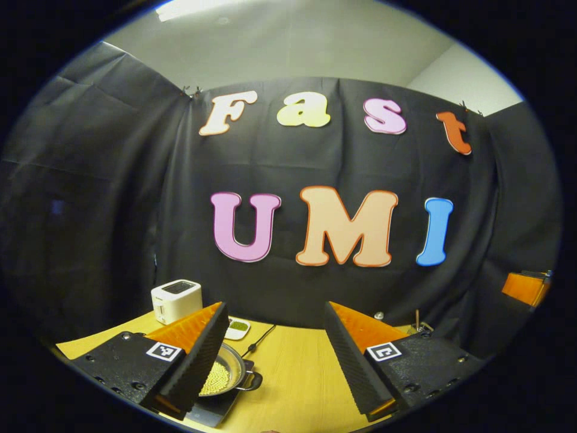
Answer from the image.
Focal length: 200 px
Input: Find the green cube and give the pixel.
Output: Not in the image.
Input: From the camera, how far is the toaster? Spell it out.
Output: Fifty-two centimetres.
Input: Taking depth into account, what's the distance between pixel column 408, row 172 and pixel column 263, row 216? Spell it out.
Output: Fifty-eight centimetres.
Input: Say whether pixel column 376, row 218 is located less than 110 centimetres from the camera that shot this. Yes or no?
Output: Yes.
